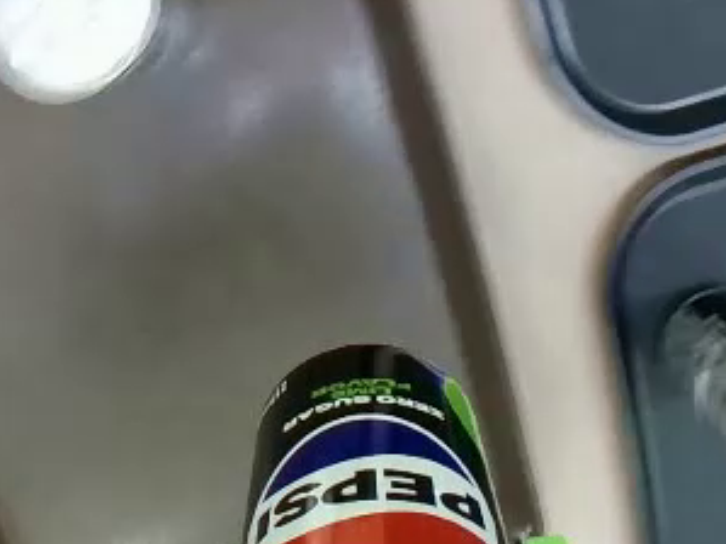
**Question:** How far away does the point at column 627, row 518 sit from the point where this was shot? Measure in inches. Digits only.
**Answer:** 17.2

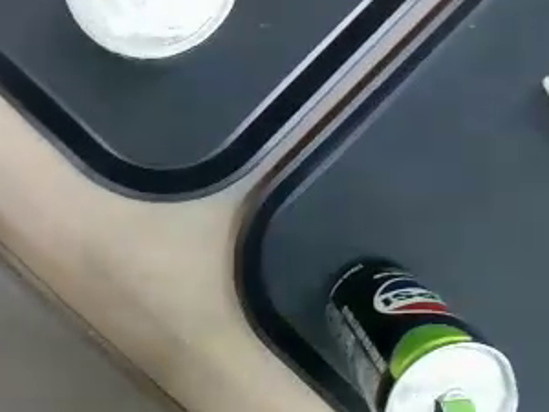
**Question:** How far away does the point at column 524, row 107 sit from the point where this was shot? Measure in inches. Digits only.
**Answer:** 13.2

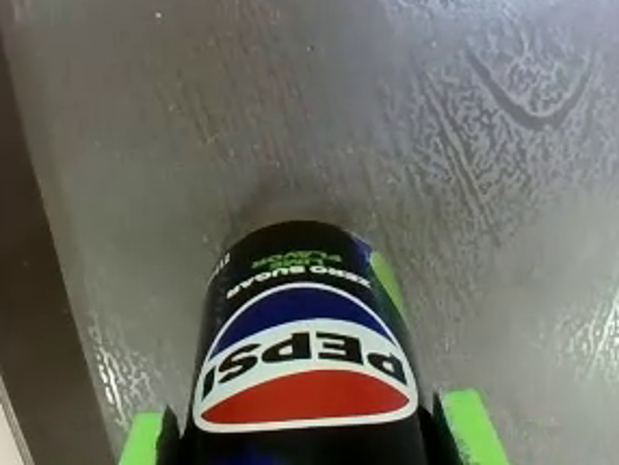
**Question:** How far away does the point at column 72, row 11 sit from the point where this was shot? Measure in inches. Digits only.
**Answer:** 7.1

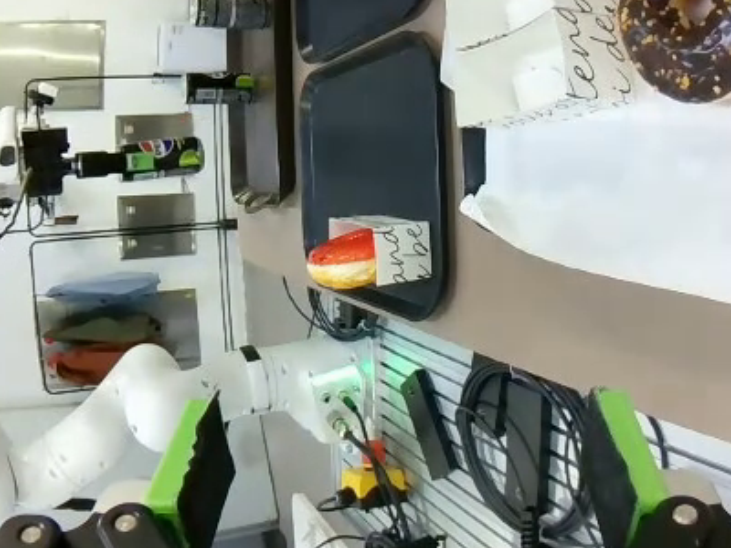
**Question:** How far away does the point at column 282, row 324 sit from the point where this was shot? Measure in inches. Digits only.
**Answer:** 136.5

